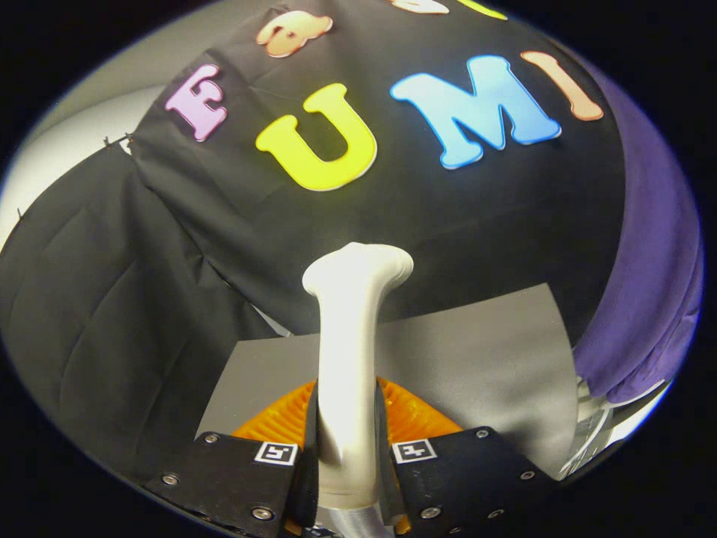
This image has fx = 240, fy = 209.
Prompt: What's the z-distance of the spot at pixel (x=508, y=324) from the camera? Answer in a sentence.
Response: Looking through the camera, the spot at pixel (x=508, y=324) is about 8.3in away.

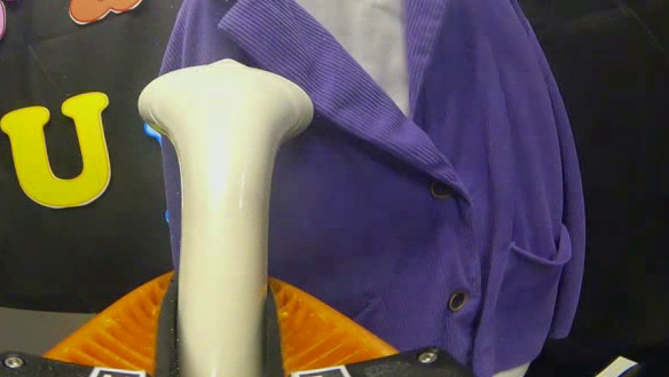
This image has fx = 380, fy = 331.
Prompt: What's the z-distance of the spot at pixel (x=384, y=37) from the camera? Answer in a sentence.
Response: Looking through the camera, the spot at pixel (x=384, y=37) is about 12.4in away.

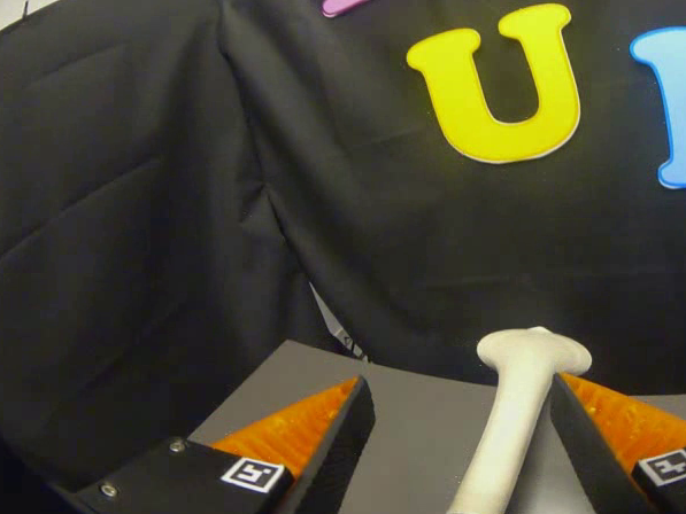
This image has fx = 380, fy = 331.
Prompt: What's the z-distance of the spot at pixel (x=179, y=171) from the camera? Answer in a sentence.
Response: Looking through the camera, the spot at pixel (x=179, y=171) is about 34.9in away.

